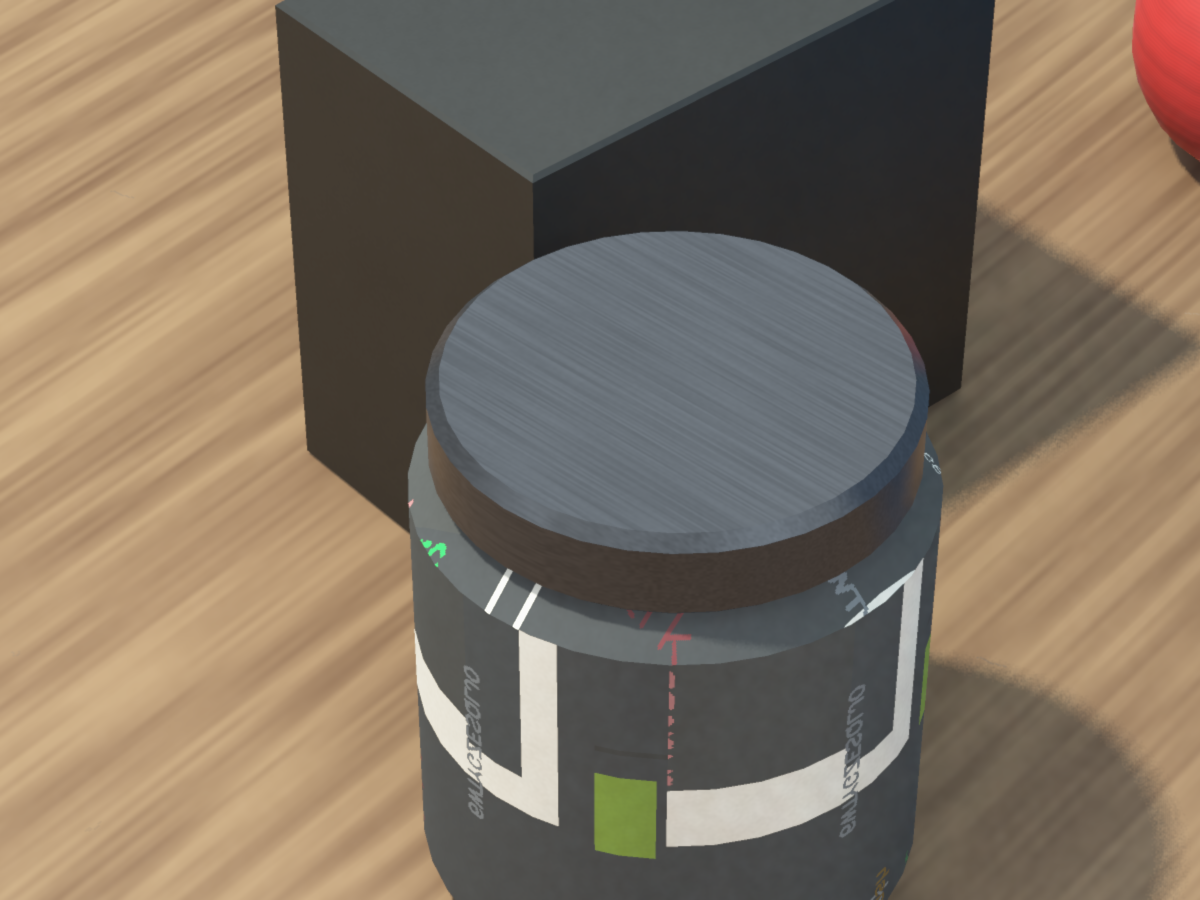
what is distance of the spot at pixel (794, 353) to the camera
Approximately 19.6 in
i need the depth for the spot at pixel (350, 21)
Approximately 22.1 in
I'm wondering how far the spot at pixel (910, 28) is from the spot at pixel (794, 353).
Approximately 3.8 in
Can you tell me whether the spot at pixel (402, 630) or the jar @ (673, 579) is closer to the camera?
The jar @ (673, 579)
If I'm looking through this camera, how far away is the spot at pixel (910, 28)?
Approximately 22.6 in
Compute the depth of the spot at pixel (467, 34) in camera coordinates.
Approximately 21.9 in
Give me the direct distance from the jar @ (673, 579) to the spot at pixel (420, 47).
Approximately 4.9 in
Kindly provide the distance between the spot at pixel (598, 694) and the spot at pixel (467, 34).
Approximately 5.0 in
